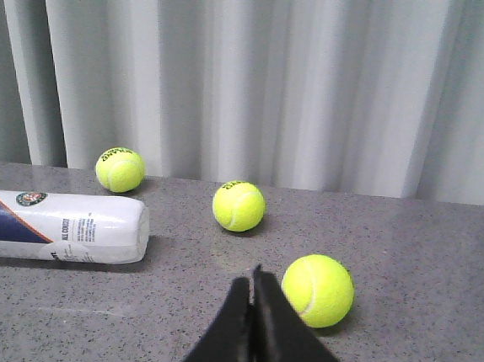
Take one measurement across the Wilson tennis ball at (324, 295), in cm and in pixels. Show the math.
Actual size ~ 6.5 cm
Endpoints: (298, 259), (342, 318)
Size in the image = sqrt((342 - 298)**2 + (318 - 259)**2) = 74 px
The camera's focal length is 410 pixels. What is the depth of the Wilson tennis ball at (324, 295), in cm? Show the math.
Distance = focal length * actual size / size in the image = 410 * 6.5 / 74 = 36.0 cm
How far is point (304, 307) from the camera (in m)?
0.370
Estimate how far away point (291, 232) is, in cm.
55.7
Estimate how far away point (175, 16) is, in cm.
59.9
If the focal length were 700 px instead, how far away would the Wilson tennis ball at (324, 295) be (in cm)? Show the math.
Distance = focal length * actual size / size in the image = 700 * 6.5 / 74 = 61.5 cm
